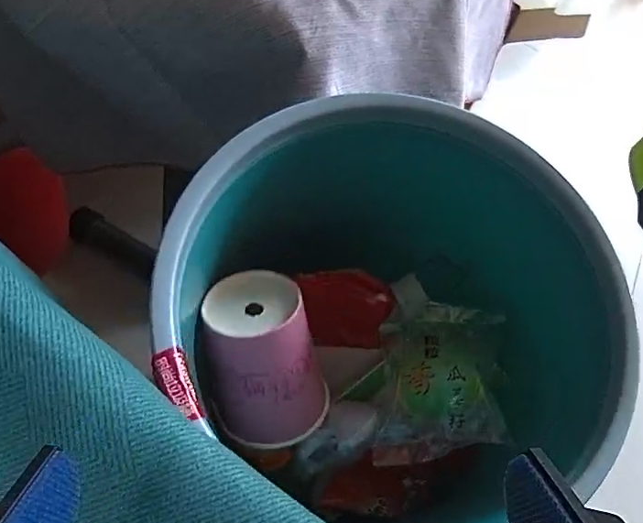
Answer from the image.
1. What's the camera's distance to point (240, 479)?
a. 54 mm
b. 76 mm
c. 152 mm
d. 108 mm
c
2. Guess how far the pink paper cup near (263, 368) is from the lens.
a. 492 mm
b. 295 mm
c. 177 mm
b
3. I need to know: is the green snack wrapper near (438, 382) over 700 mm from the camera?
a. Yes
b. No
b
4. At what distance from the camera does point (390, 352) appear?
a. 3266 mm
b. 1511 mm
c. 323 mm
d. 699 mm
c
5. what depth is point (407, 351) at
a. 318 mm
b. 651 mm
a
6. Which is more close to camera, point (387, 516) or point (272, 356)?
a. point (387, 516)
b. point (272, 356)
b
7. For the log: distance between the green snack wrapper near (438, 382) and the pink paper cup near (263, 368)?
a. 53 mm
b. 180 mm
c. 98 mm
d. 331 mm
c
